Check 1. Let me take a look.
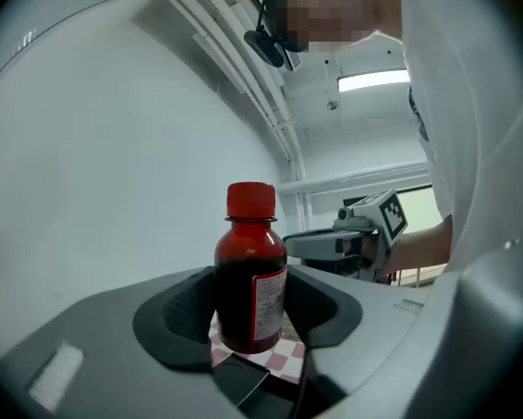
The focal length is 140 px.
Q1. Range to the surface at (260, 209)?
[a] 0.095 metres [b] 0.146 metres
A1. a

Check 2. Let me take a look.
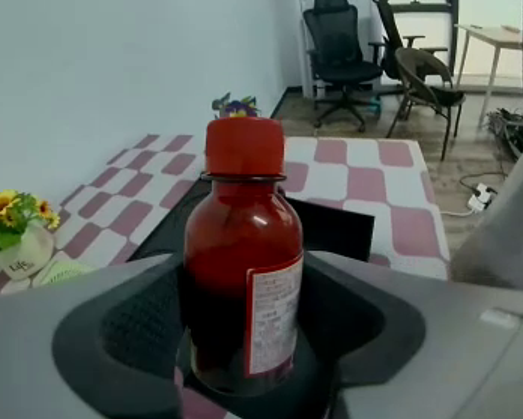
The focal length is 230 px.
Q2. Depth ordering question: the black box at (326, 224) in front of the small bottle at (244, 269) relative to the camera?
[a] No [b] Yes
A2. a

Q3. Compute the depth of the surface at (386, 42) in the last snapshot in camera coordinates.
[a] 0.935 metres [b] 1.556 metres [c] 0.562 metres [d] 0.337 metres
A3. b

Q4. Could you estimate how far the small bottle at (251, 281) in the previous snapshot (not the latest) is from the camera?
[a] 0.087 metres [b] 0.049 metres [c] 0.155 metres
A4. a

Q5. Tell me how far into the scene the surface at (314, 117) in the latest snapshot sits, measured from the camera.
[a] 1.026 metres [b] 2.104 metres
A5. b

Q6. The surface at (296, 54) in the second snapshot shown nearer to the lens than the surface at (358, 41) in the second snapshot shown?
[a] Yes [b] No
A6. b

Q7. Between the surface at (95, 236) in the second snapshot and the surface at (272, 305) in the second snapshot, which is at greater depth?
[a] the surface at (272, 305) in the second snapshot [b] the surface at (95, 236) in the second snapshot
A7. b

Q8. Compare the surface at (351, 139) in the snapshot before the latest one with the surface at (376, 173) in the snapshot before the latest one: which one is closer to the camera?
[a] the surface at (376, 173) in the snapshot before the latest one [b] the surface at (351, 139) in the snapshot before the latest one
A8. a

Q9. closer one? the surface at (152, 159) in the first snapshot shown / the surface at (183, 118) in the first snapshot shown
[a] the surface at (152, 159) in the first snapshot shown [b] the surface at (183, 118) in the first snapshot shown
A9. a

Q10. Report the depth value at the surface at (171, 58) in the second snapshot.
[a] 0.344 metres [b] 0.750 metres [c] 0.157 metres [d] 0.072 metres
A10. b

